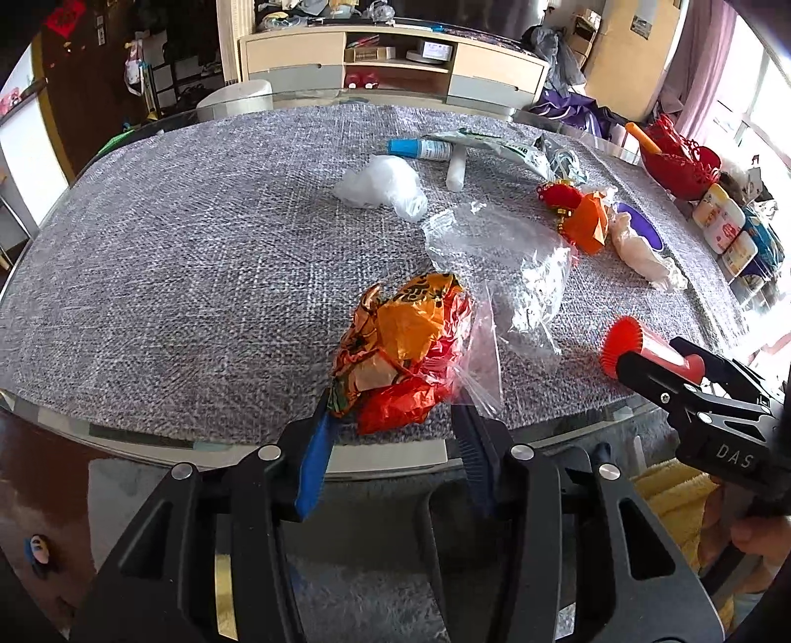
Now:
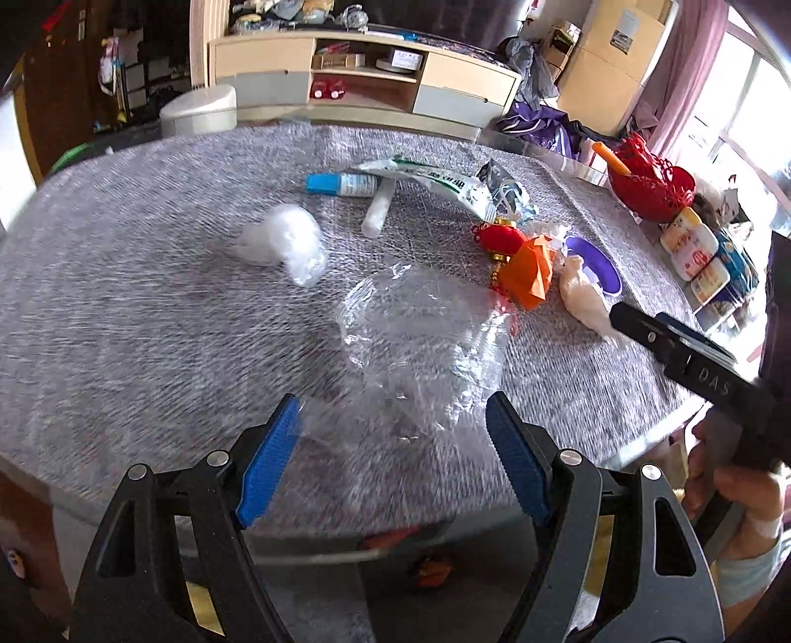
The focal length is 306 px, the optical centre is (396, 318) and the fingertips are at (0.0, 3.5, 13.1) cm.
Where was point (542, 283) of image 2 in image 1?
[601, 230]
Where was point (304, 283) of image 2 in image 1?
[409, 219]
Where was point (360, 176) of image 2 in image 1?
[436, 142]
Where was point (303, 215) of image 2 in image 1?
[404, 164]
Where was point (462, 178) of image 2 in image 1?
[524, 146]
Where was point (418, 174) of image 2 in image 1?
[487, 141]
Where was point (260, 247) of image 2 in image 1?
[363, 190]
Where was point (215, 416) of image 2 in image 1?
[333, 330]
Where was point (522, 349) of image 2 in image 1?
[591, 285]
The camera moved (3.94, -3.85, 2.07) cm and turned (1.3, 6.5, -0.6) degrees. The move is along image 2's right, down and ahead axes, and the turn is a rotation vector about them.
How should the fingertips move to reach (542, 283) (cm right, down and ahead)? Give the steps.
In image 1: (601, 230)
Lens distortion: too large to triangulate
Estimated depth ≈ 19.0 cm
Right of the camera ≈ 9.9 cm
Down from the camera ≈ -2.4 cm
From the fingertips = (right, down, depth) - fingertips = (9.9, -2.4, 19.0) - (0.0, 3.5, 13.1) = (9.9, -5.9, 5.9) cm
Between the fingers? no
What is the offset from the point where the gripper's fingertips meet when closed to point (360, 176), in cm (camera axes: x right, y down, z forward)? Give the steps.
In image 1: (436, 142)
Lens distortion: too large to triangulate
Estimated depth ≈ 22.5 cm
Right of the camera ≈ -2.9 cm
Down from the camera ≈ -11.4 cm
From the fingertips = (right, down, depth) - fingertips = (-2.9, -11.4, 22.5) - (0.0, 3.5, 13.1) = (-2.9, -14.9, 9.4) cm
Between the fingers? no
